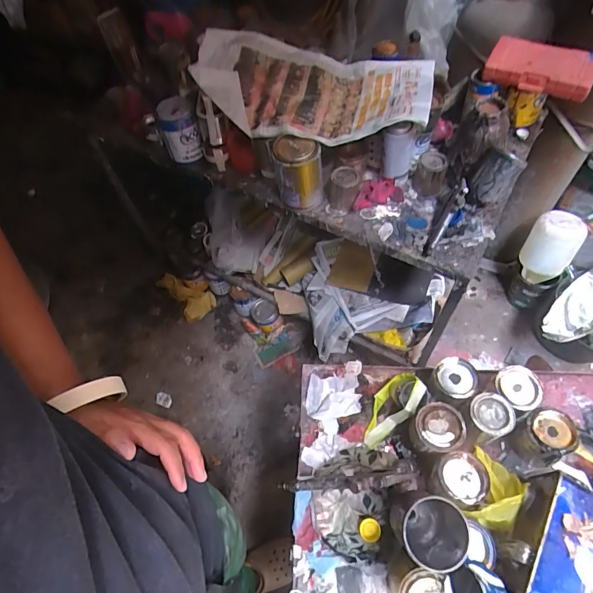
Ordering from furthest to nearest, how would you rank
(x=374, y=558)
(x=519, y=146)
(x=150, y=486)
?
(x=519, y=146) → (x=374, y=558) → (x=150, y=486)

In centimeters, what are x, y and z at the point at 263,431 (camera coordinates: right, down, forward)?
(-11.5, 46.8, 139.9)

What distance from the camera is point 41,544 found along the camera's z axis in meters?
0.219

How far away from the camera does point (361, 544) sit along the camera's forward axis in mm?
597

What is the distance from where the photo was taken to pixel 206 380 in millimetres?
1528

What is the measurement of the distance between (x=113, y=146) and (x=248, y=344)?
2.703 feet

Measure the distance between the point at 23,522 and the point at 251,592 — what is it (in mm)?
1088

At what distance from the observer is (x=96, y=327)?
5.603 ft

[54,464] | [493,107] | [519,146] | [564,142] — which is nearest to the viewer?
[54,464]

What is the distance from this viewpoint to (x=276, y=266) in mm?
1508

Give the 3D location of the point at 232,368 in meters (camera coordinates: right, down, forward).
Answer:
(-0.245, 0.276, 1.536)

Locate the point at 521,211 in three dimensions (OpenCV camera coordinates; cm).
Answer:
(82.8, -31.2, 147.9)

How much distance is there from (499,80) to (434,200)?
1.095 ft

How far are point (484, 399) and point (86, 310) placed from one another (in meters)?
1.656

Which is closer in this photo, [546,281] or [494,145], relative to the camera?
[494,145]

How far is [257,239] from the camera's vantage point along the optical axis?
61.28 inches

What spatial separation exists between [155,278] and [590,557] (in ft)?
5.325

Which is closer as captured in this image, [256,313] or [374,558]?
[374,558]

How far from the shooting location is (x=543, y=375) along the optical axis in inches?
29.09

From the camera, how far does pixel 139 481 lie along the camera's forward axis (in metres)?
0.347

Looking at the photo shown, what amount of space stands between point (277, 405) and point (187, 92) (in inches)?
40.28

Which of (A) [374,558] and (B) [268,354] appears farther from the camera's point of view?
(B) [268,354]

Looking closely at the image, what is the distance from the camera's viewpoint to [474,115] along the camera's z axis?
843 mm
